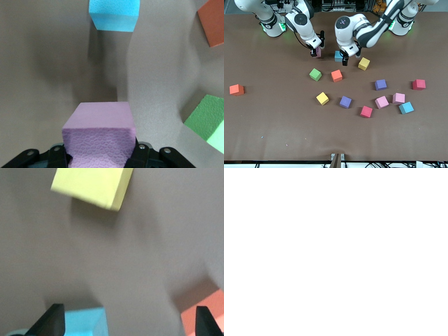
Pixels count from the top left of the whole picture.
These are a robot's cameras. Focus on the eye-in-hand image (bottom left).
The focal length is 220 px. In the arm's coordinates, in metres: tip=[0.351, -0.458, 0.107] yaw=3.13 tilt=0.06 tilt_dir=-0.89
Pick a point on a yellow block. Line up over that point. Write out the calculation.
Yellow block: pixel (93, 168)
Where the gripper would land: (139, 278)
Gap right in the image ~ -0.039 m
Gap up in the image ~ 0.125 m
Image right, in the arm's axes = (cos(yaw), sin(yaw)) = (cos(3.13), sin(3.13)) = (-1.000, 0.012)
Image up, in the arm's axes = (-sin(yaw), cos(yaw)) = (-0.012, -1.000)
Move = gap right * image right + gap up * image up = -0.039 * (-1.000, 0.012) + 0.125 * (-0.012, -1.000) = (0.037, -0.125) m
Goal = tip + move = (0.351, -0.458) + (0.037, -0.125) = (0.388, -0.583) m
Distance to move = sqrt(0.037**2 + (-0.125)**2) = 0.130 m
Lined up before the move (within 0.02 m)? 0.130 >= 0.02, so no
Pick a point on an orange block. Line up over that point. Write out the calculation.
Orange block: pixel (220, 316)
Where the gripper would land: (139, 278)
Gap right in the image ~ 0.082 m
Gap up in the image ~ -0.025 m
Image right, in the arm's axes = (cos(yaw), sin(yaw)) = (cos(3.13), sin(3.13)) = (-1.000, 0.012)
Image up, in the arm's axes = (-sin(yaw), cos(yaw)) = (-0.012, -1.000)
Move = gap right * image right + gap up * image up = 0.082 * (-1.000, 0.012) + (-0.025) * (-0.012, -1.000) = (-0.082, 0.026) m
Goal = tip + move = (0.351, -0.458) + (-0.082, 0.026) = (0.269, -0.432) m
Distance to move = sqrt((-0.082)**2 + 0.026**2) = 0.086 m
Lined up before the move (within 0.02 m)? 0.086 >= 0.02, so no
